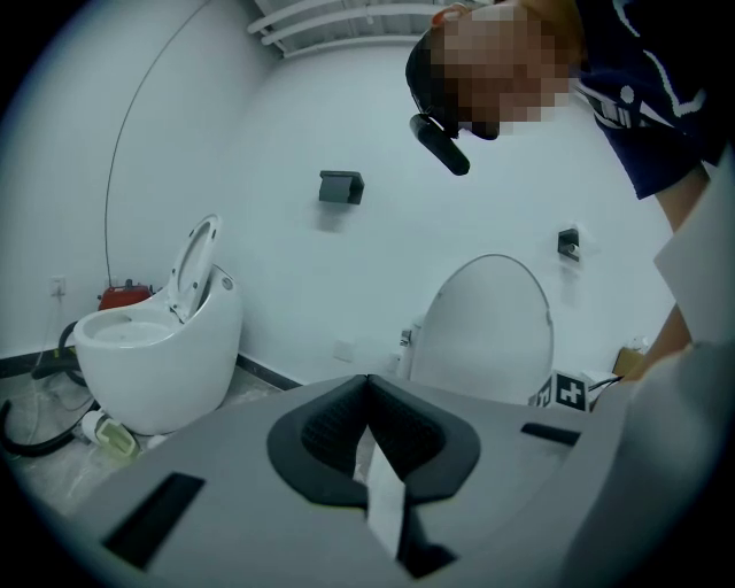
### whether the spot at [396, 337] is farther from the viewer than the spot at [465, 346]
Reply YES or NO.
YES.

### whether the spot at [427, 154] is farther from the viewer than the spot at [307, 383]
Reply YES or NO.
NO.

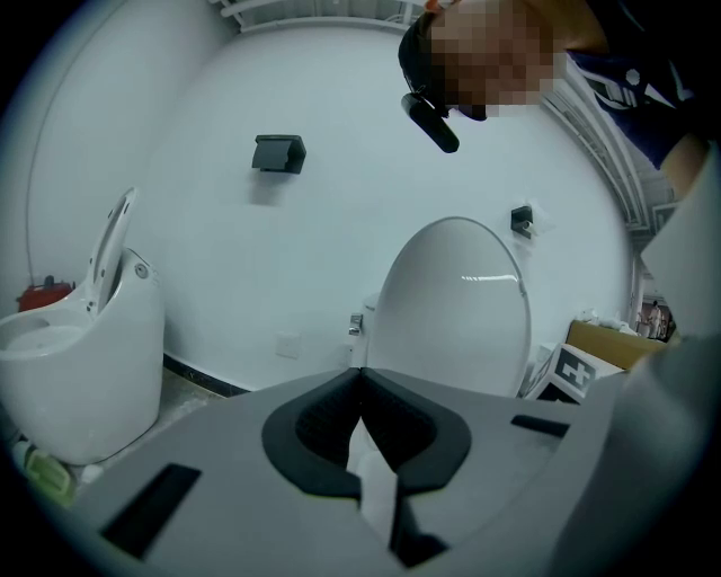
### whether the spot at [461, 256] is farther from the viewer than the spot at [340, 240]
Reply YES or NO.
NO.

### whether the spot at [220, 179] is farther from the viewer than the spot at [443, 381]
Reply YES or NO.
YES.

